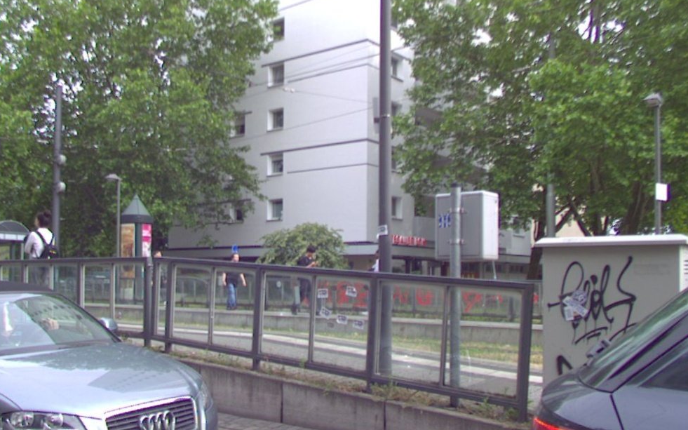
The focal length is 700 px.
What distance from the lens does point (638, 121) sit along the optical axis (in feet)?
90.1

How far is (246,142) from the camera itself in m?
45.2

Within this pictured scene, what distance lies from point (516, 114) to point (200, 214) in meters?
22.0

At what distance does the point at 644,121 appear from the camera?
89.8 ft

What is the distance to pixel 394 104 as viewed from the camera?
19.3ft

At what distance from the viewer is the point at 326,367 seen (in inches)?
225

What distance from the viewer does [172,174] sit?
119 ft

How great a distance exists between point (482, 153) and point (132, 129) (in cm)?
1732

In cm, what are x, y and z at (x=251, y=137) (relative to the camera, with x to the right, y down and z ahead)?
(-599, -482, 4503)

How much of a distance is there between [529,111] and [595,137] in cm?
643

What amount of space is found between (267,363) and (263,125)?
128ft

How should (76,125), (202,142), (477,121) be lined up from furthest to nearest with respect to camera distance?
(202,142) → (76,125) → (477,121)

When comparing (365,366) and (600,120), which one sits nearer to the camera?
(365,366)

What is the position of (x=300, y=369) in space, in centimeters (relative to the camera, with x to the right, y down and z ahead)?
(-39, 135, 623)

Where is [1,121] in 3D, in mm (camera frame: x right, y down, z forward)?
(-17061, -4590, 33433)

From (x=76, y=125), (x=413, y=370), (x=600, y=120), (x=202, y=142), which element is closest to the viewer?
(x=413, y=370)

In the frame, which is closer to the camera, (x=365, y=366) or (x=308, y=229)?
(x=365, y=366)

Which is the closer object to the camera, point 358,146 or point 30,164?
point 30,164

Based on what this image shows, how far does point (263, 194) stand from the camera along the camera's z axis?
44.2 metres

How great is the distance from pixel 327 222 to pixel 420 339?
88.1ft

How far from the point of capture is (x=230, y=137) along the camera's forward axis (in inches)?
1814

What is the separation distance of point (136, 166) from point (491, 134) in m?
17.3

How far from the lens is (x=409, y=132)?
35982mm
